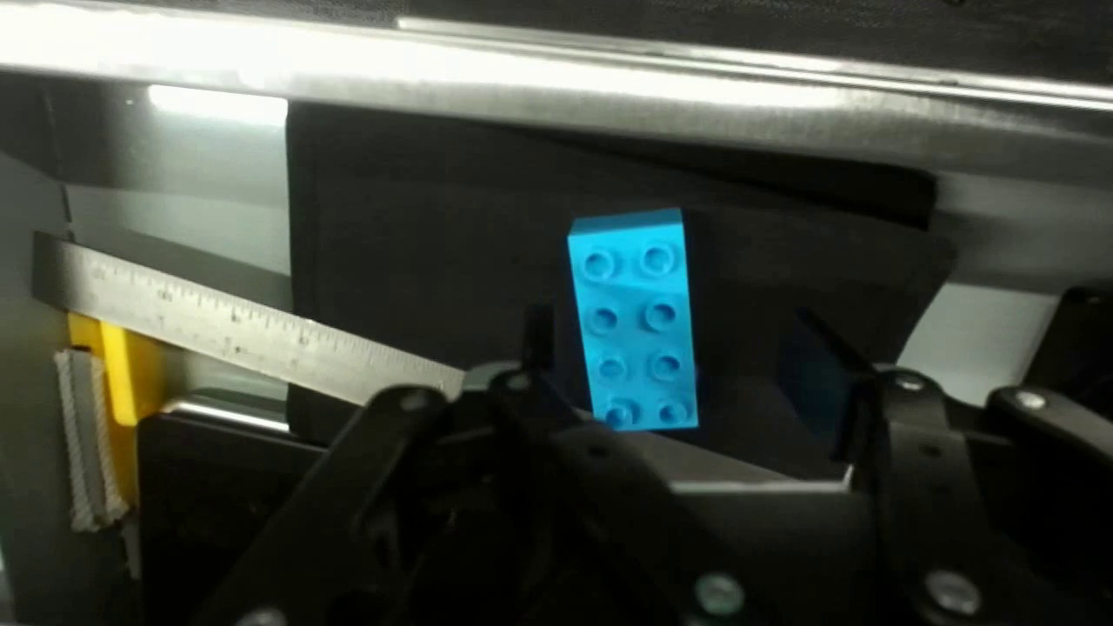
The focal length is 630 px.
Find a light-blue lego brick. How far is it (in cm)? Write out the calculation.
Pixel: (640, 335)
Edge pixels: (579, 328), (690, 317)
Apparent size = sqrt((690 - 579)^2 + (328 - 317)^2) = 112 px
Real size ≈ 3.4 cm
Distance = focal length * real size / apparent size = 630 * 3.4 / 112 = 19.1 cm
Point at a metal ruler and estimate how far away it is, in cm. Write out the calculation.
Pixel: (216, 322)
Edge pixels: (231, 365), (252, 302)
Apparent size = sqrt((252 - 231)^2 + (365 - 302)^2) = 66 px
Real size ≈ 2.5 cm
Distance = focal length * real size / apparent size = 630 * 2.5 / 66 = 23.9 cm
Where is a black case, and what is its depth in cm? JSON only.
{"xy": [417, 216], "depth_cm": 21.5}
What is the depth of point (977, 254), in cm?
21.7
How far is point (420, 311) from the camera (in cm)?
22.6
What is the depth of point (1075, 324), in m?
0.219
